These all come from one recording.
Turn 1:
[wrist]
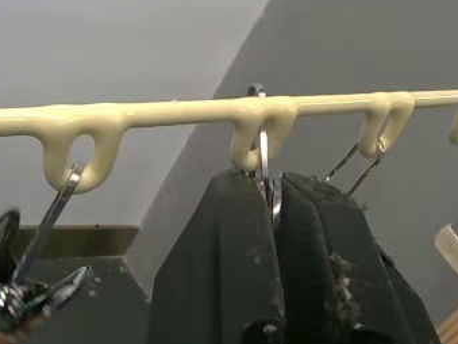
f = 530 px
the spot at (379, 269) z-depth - 7 centimetres
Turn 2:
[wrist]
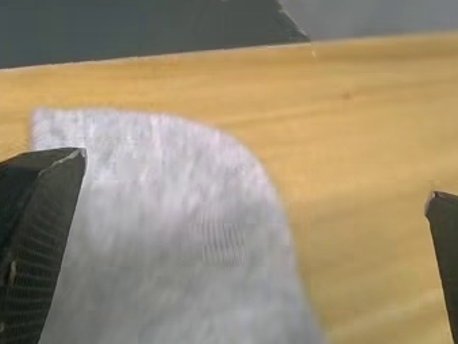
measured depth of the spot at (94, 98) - 16 centimetres
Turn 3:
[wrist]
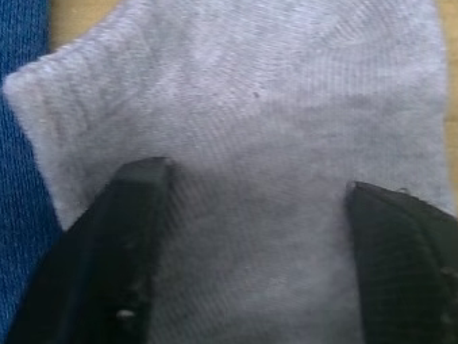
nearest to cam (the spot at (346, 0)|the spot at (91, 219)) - the spot at (91, 219)
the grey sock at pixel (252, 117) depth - 11 centimetres
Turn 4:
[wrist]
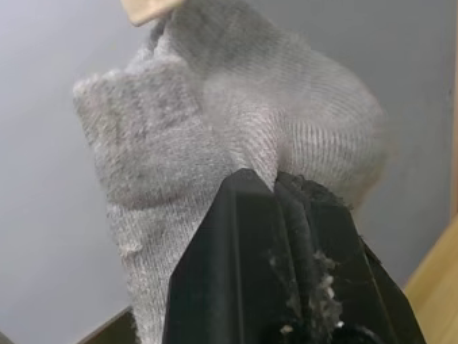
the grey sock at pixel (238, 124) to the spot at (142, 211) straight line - 3 centimetres
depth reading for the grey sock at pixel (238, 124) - 11 centimetres
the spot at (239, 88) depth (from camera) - 12 centimetres
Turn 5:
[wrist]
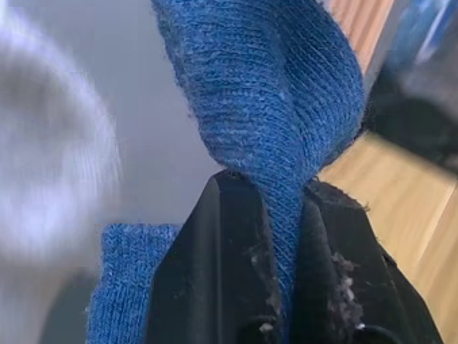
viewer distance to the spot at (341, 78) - 11 centimetres
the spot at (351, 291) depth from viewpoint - 7 centimetres
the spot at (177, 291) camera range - 7 centimetres
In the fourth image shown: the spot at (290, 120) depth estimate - 12 centimetres
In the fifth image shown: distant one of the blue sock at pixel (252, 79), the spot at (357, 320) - the blue sock at pixel (252, 79)
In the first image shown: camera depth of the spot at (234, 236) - 7 centimetres
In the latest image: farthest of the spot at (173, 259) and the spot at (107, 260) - the spot at (107, 260)
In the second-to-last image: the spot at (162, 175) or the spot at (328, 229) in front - the spot at (328, 229)
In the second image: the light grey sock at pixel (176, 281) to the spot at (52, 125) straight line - 5 centimetres
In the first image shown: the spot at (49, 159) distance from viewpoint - 10 centimetres
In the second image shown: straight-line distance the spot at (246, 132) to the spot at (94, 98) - 5 centimetres
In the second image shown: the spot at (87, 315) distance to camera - 12 centimetres
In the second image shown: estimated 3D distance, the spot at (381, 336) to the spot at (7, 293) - 12 centimetres
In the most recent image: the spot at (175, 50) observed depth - 11 centimetres
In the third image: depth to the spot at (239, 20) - 11 centimetres
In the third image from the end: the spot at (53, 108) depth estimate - 9 centimetres
